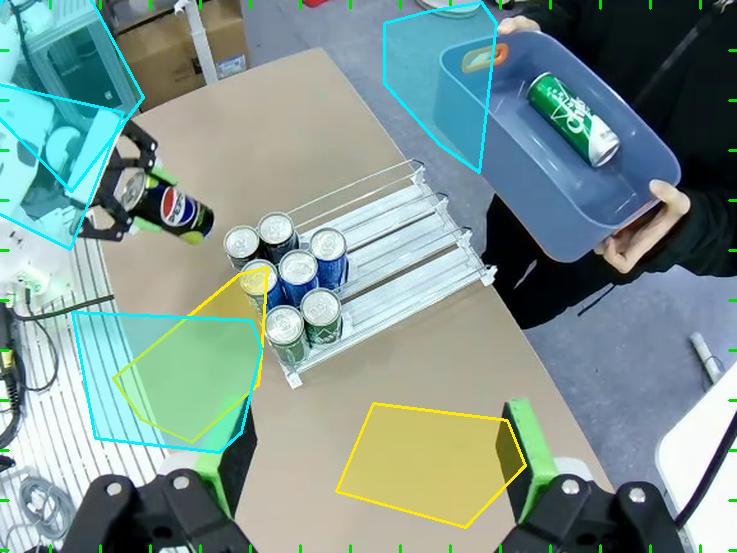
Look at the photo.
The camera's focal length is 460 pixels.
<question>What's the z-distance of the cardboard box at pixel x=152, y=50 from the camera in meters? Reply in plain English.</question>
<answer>Roughly 1.69 m from the viewpoint.</answer>
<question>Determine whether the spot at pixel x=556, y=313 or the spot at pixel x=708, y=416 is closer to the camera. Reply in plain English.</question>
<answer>The spot at pixel x=708, y=416 is the nearer one.</answer>
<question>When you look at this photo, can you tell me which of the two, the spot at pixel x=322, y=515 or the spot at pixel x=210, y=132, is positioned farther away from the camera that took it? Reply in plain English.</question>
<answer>The spot at pixel x=210, y=132 is further.</answer>
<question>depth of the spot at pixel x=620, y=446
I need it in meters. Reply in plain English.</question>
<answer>Roughly 1.54 m from the viewpoint.</answer>
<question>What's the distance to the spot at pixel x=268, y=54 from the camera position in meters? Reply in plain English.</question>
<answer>Looks like 2.17 m.</answer>
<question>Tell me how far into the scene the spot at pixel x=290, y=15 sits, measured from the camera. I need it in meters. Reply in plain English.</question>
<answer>The camera is 2.31 m from the spot at pixel x=290, y=15.</answer>
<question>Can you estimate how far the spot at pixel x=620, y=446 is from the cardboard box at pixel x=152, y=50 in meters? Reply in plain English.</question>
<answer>About 2.55 m apart.</answer>
